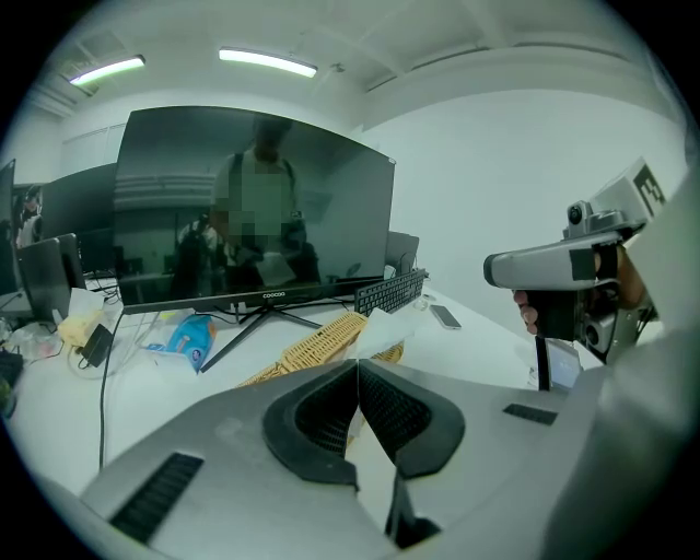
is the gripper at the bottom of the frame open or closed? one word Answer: Closed
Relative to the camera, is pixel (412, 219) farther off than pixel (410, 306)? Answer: Yes.
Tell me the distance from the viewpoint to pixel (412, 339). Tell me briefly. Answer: 419 mm from the camera.
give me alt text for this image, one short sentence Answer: Fisheye view from a gripper over a cluttered white office desk with computer screens and a second handheld gripper at right.
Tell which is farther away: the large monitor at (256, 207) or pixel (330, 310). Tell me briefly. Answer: Looks like pixel (330, 310).
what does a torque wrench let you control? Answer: How tightly a fastener is turned
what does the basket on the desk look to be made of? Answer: Woven wicker or a similar material
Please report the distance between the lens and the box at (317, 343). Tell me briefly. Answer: Maybe 234 mm.
